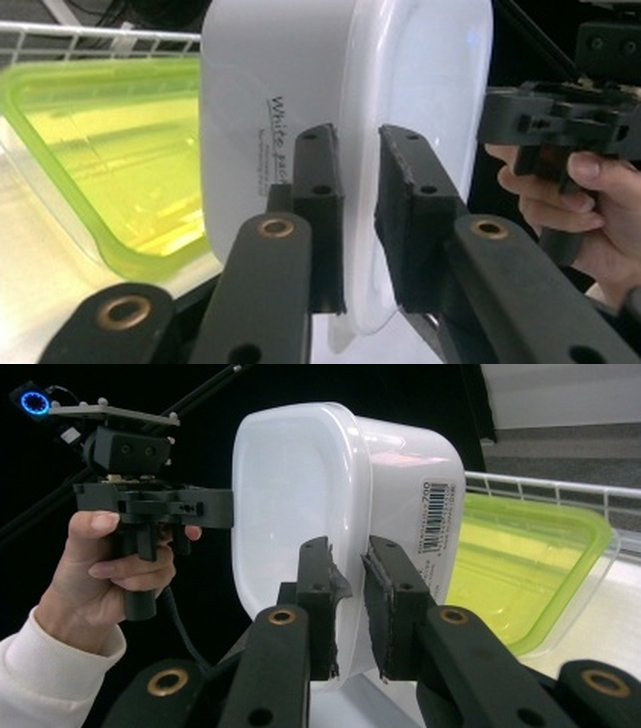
Seen from the camera, the spot at pixel (346, 69) lies at a depth of 11.5 cm.
A string stretched from the spot at pixel (397, 212) to the spot at pixel (249, 257) would measure 3.3 cm.
The segment joining the spot at pixel (575, 324) and the spot at pixel (512, 82) has a length of 117.1 cm.
